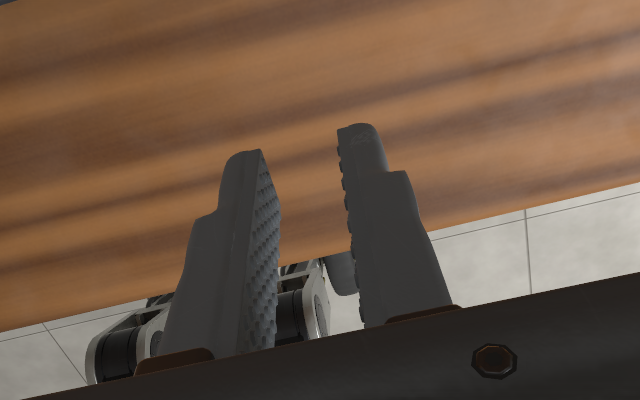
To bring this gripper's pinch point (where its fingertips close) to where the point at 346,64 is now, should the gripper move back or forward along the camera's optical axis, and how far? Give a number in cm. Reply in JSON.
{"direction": "forward", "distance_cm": 13.2}

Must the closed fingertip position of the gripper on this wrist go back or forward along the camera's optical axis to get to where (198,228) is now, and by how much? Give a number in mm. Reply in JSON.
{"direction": "back", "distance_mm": 33}

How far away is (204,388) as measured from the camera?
0.213 feet

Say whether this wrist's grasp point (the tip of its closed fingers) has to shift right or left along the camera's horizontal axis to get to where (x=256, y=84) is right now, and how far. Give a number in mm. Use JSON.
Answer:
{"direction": "left", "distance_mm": 30}

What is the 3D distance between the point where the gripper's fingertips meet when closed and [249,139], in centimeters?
15.8

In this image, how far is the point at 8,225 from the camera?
0.328 m

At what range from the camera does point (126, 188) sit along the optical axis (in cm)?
31.8

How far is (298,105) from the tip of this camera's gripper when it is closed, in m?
0.149

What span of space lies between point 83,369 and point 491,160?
4.672 ft

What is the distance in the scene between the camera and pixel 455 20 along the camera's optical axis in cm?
27.4

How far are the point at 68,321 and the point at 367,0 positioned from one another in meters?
1.328

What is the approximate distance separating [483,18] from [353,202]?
20.0 centimetres

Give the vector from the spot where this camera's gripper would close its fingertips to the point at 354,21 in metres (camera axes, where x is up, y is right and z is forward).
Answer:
(0.081, 0.021, 0.120)

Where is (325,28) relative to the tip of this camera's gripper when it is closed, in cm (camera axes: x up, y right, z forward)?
(7.8, 0.6, 12.2)

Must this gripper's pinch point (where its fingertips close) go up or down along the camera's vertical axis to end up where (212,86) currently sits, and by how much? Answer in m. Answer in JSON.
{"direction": "up", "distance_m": 0.051}

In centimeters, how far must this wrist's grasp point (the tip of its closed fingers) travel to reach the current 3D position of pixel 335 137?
15.6

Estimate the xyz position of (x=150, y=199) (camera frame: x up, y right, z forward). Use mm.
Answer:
(0, -101, 322)

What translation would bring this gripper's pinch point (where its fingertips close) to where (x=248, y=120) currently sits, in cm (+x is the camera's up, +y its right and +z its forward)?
(3.5, -3.6, 14.6)

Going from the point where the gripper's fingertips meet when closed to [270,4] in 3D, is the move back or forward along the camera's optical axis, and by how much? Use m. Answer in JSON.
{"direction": "forward", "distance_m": 0.114}

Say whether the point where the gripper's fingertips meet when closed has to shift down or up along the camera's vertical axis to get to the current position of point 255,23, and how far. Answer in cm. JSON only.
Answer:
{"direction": "up", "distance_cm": 8.0}
